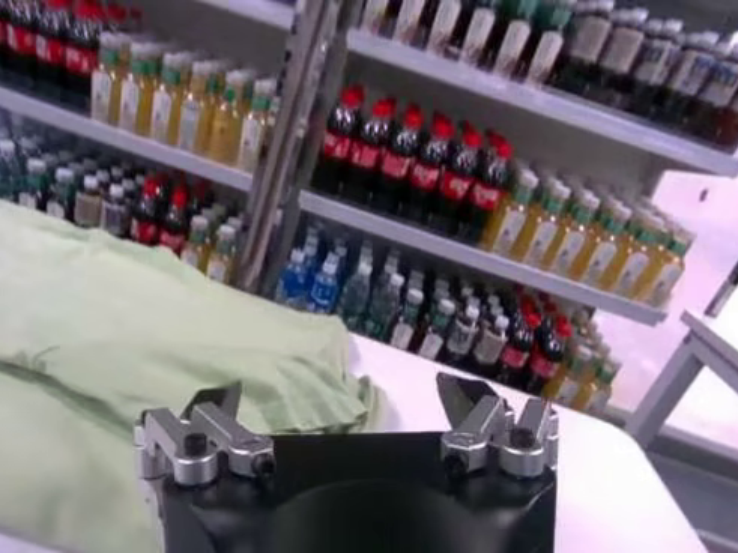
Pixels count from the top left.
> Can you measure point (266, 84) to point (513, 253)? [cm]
About 67.4 cm
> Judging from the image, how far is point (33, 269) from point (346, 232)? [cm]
About 102.9 cm
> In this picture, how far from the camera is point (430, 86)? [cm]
About 131.7 cm
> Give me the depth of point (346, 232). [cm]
About 138.1 cm
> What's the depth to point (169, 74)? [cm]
About 107.8 cm
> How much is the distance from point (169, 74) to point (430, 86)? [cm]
About 65.0 cm
